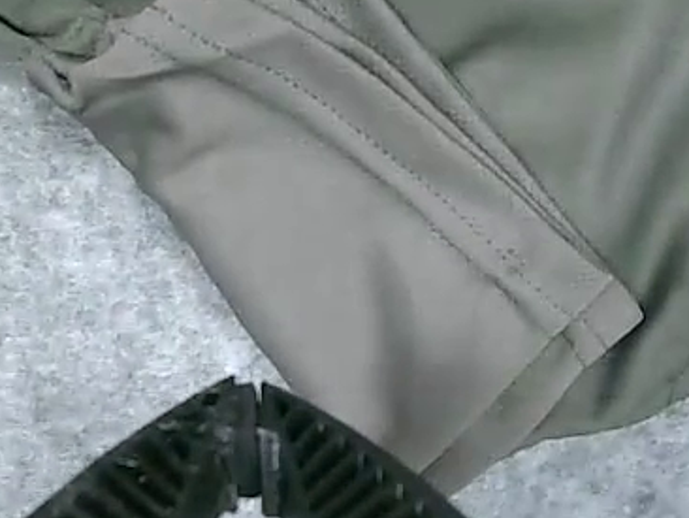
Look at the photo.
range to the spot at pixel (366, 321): 8.4 inches
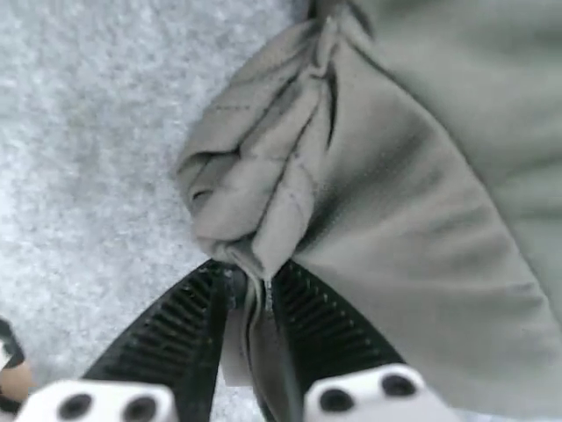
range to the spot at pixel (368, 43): 3.4 inches
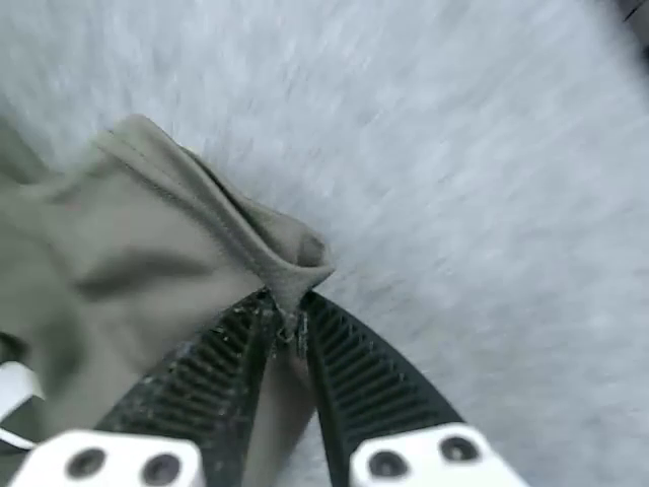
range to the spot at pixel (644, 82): 10.0 inches
